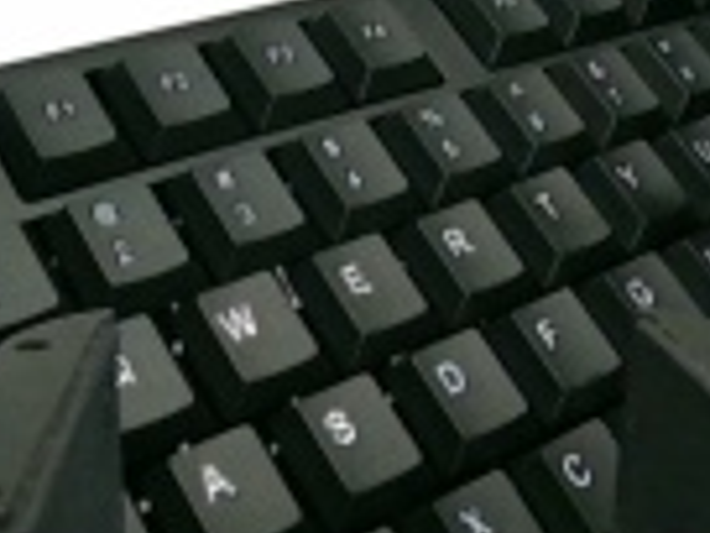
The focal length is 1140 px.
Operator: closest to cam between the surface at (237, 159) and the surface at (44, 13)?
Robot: The surface at (237, 159).
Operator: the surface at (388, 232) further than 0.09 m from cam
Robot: Yes.
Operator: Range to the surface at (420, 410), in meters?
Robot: About 0.15 m.
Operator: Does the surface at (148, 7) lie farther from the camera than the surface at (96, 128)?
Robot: Yes.
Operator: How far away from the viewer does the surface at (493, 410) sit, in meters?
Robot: About 0.15 m.
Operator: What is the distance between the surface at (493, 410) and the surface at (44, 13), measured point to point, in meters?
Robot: About 0.11 m.
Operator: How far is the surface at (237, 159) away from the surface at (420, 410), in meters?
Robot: About 0.04 m.
